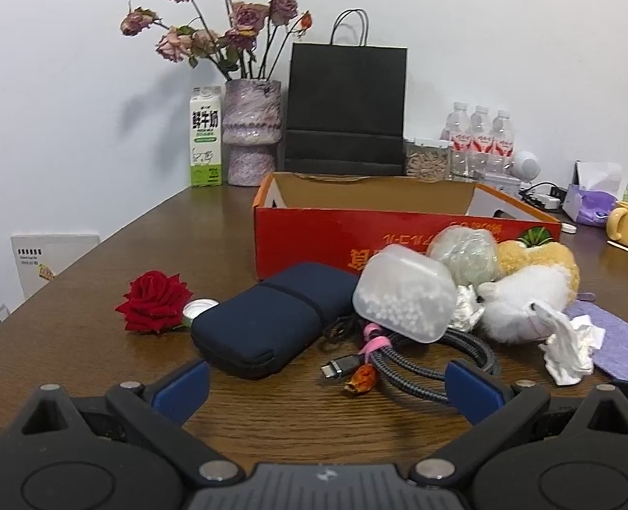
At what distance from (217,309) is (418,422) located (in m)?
0.156

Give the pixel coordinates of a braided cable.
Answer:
[430,366]

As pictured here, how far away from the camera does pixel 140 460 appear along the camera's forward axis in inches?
2.22

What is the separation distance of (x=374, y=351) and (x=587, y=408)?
162 millimetres

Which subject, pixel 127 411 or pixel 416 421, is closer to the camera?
pixel 127 411

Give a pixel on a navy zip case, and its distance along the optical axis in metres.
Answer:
[272, 316], 0.249 metres

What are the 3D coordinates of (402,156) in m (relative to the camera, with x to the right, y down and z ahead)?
(0.196, -0.221, 0.792)

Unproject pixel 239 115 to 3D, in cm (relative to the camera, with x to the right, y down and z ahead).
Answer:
(-16.6, -30.7, 76.4)

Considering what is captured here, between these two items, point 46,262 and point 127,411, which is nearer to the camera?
point 127,411

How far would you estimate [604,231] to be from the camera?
0.632m

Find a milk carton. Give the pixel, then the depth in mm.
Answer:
[206,138], 804 mm

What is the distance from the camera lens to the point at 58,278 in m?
0.354

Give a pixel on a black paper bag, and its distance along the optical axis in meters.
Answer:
(346, 108), 0.764 meters

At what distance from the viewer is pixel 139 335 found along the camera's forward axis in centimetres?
26.5

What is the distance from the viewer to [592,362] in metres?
0.206

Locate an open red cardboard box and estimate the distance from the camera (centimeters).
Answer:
(331, 237), 34.6 centimeters

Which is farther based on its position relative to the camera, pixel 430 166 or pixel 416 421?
pixel 430 166

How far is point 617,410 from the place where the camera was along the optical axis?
2.62 inches

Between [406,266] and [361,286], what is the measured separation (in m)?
0.033

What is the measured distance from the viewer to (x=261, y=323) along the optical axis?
0.243 m

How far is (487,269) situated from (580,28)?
3.381 ft

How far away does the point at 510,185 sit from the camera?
0.783m
